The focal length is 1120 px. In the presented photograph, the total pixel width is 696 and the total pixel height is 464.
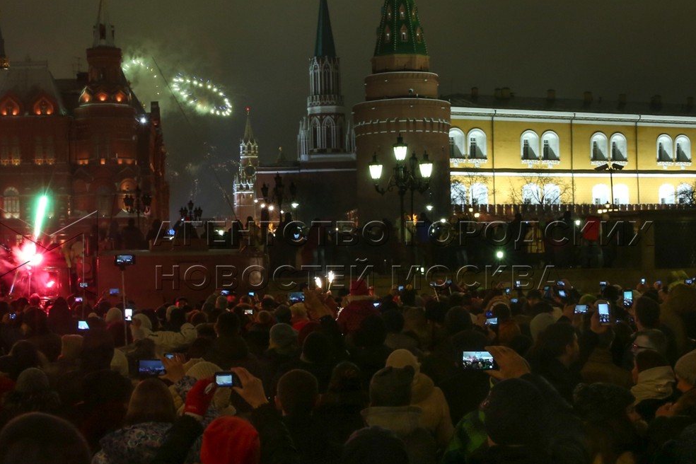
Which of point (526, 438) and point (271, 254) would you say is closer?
point (526, 438)

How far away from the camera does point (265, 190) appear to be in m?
45.1

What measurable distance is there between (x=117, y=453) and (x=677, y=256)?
88.3 feet

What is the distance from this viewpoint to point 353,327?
34.4ft

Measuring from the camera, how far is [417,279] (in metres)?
24.6

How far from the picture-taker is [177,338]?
32.0 feet

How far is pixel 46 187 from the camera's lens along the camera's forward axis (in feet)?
229

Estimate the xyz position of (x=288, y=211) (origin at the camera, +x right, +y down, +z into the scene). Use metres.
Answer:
(-2.29, -0.80, 43.06)

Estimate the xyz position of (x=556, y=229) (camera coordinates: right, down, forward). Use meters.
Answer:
(5.31, -0.06, 28.70)

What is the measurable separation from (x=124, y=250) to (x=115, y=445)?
881 inches

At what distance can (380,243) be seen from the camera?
99.6ft

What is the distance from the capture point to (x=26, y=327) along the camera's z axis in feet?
34.4

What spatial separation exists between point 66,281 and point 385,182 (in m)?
33.4

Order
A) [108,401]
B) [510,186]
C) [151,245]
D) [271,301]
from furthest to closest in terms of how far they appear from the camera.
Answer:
[510,186], [151,245], [271,301], [108,401]

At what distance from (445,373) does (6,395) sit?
2887mm

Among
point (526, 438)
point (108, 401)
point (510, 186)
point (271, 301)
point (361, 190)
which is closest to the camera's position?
point (526, 438)

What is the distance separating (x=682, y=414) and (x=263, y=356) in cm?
404

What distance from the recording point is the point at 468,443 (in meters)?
5.45

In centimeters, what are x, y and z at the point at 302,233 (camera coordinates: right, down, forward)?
(-121, 3, 2951)

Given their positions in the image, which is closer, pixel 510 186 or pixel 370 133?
pixel 370 133

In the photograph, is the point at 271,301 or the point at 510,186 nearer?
the point at 271,301

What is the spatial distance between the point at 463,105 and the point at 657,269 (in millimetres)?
53072

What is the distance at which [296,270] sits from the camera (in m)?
27.0
